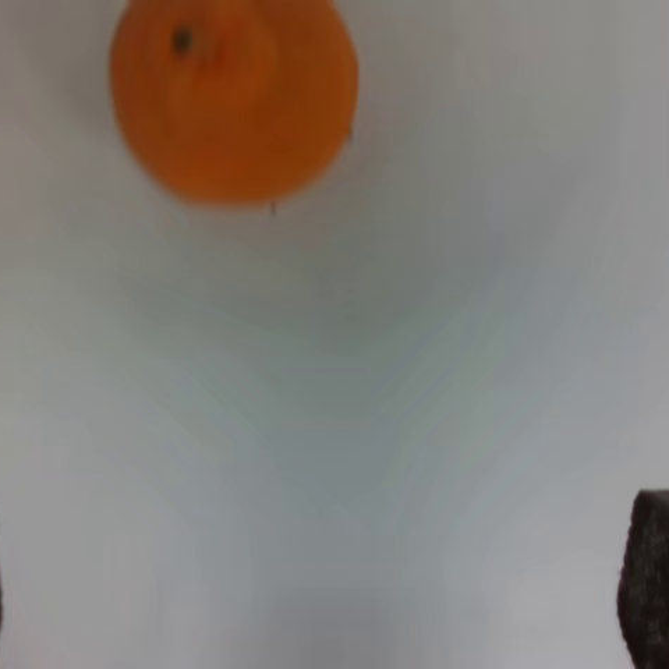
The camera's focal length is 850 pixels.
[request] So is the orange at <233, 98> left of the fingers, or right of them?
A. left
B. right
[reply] A
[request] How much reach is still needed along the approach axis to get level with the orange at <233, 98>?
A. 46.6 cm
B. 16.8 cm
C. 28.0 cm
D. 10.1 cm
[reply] B
